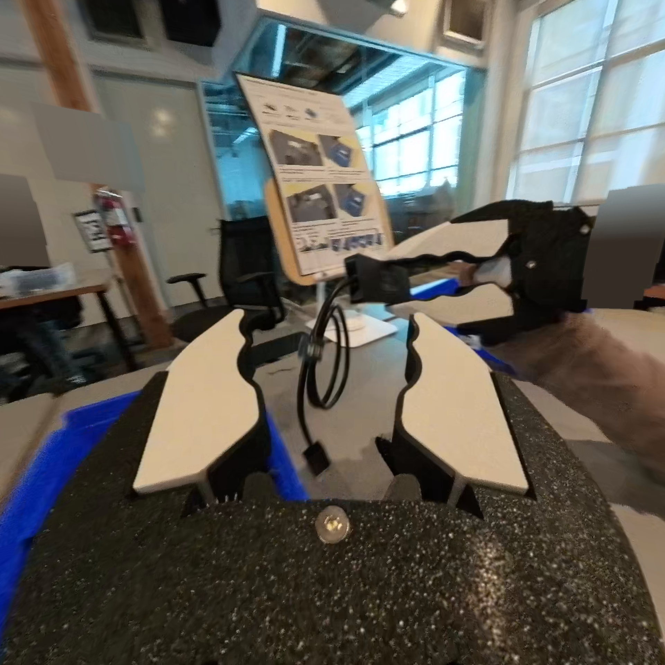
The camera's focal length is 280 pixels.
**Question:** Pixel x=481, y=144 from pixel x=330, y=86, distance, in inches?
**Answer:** approx 108.8 inches

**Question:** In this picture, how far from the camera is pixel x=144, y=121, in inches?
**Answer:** Roughly 116.7 inches.

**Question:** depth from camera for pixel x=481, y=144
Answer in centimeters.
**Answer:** The depth is 373.9 centimeters.

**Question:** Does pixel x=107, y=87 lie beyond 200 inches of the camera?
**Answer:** No.

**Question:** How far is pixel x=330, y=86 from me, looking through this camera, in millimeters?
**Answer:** About 4700 millimeters.

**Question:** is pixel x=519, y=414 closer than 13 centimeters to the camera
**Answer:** Yes.

